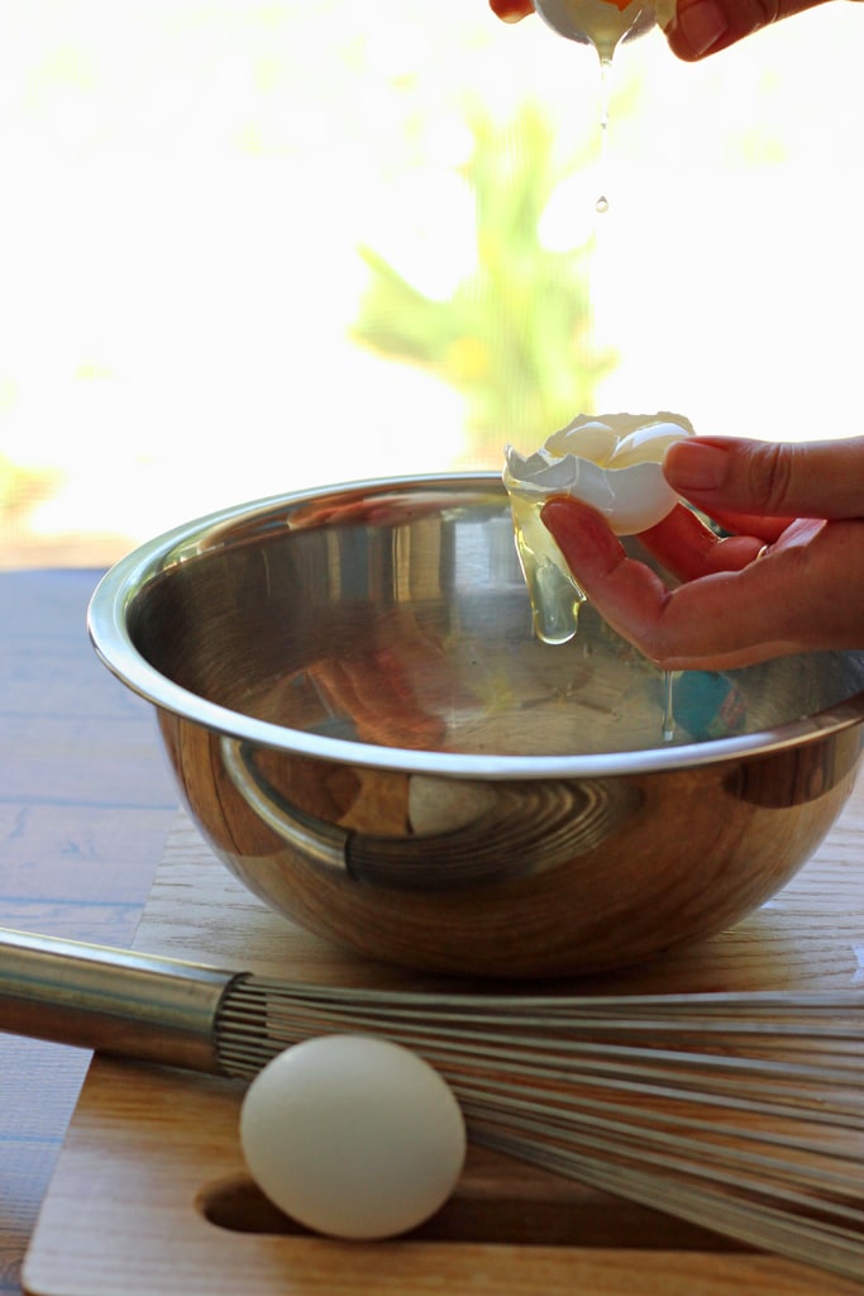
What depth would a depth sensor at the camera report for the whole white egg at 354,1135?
0.455 m
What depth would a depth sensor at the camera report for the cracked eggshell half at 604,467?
0.585 m
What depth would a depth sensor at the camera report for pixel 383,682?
0.665 m
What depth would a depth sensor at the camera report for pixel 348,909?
0.520 m
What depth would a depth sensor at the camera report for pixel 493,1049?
0.487 m
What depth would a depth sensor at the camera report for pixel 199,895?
0.586 m
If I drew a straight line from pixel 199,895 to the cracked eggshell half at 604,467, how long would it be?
0.157 m
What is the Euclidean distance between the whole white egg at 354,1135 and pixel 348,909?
0.076 m
